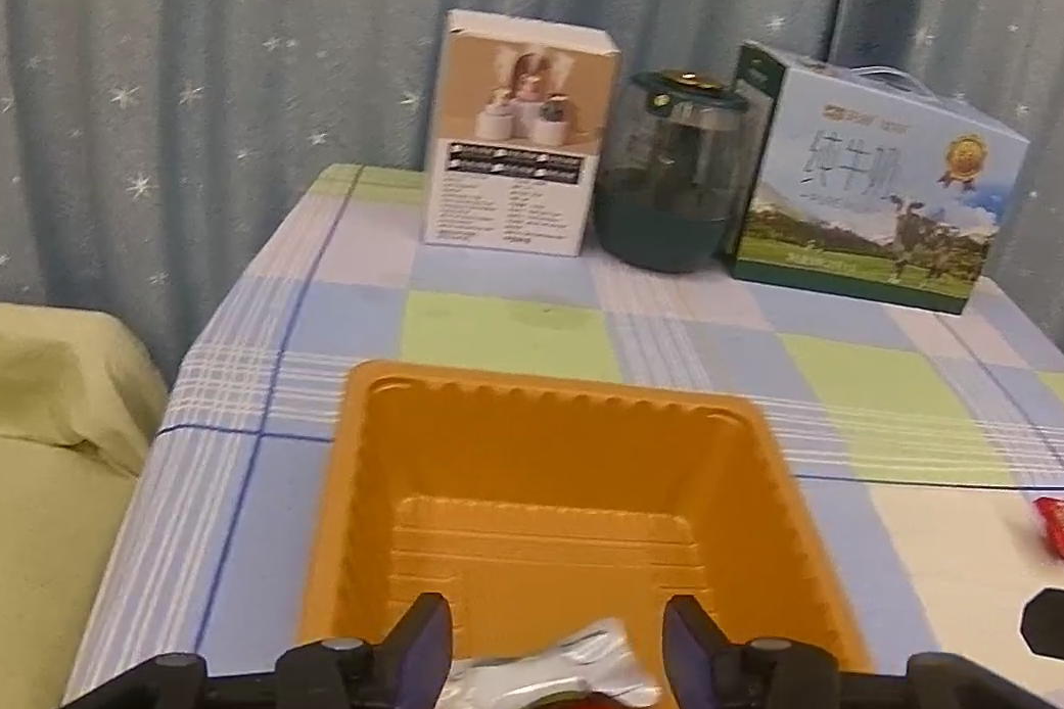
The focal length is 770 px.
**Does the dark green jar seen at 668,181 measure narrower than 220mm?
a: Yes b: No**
a: Yes

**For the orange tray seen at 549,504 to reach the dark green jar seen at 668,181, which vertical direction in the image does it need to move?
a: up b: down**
a: up

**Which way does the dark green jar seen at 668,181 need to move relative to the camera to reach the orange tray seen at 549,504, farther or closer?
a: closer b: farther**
a: closer

